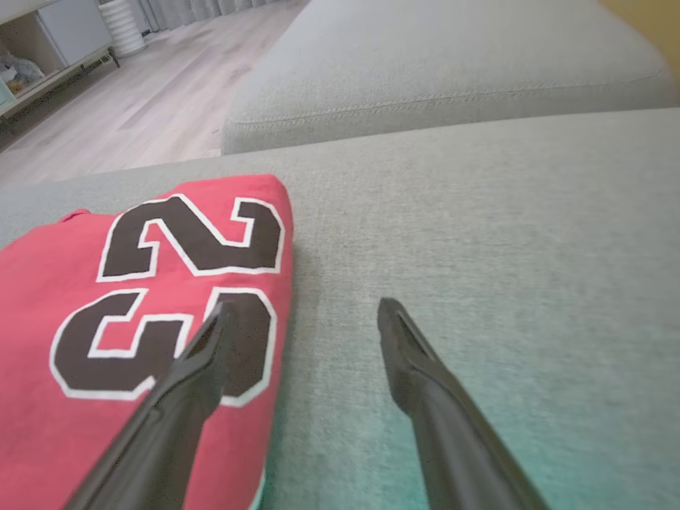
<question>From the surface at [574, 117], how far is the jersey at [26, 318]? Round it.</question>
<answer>36 cm.</answer>
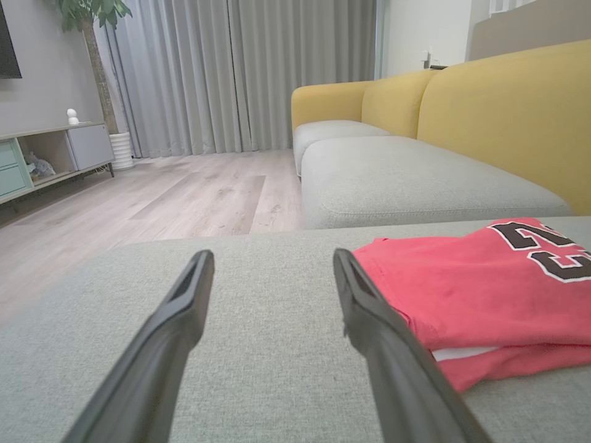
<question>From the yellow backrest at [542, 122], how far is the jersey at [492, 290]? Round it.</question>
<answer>81 cm.</answer>
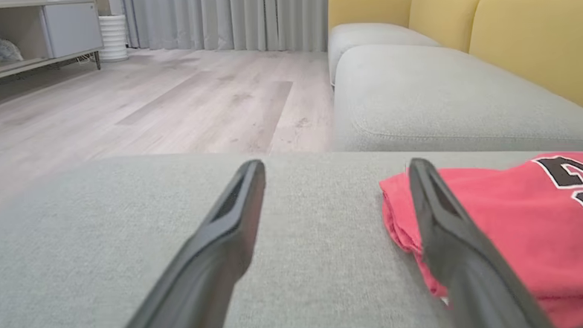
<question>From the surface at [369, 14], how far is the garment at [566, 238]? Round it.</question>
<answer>274 cm.</answer>
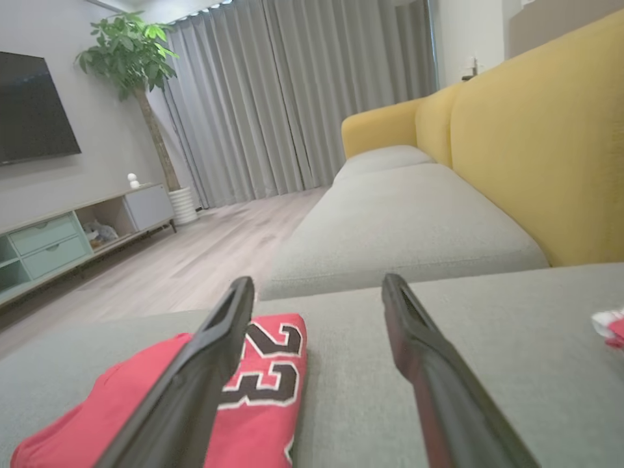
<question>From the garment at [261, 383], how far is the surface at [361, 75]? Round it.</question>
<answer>363 cm.</answer>
